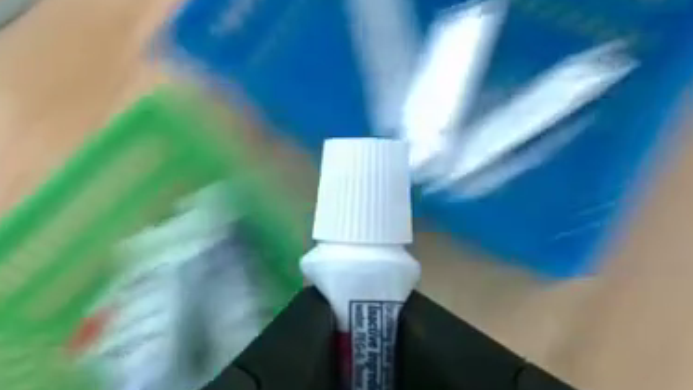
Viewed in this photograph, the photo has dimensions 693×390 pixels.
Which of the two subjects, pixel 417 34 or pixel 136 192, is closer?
pixel 136 192

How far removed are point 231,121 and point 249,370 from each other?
19.3 centimetres

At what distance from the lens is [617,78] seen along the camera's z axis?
225mm

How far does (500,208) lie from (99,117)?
0.574 feet

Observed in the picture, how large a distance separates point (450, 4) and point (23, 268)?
192mm

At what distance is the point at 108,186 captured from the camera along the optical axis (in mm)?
209

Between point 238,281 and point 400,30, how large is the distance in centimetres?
12.1

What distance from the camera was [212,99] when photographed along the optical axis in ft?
0.847

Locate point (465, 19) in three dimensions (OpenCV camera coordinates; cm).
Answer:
(4.6, -6.9, 24.1)

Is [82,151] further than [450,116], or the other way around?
[450,116]

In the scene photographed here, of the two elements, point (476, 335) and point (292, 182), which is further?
point (292, 182)

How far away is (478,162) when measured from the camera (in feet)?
0.747

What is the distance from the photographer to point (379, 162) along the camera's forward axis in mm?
108

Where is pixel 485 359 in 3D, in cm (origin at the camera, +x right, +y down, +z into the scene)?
(1.7, 2.1, 7.7)

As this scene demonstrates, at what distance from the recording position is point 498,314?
22.0 centimetres

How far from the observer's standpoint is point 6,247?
0.638ft

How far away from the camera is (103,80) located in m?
0.267
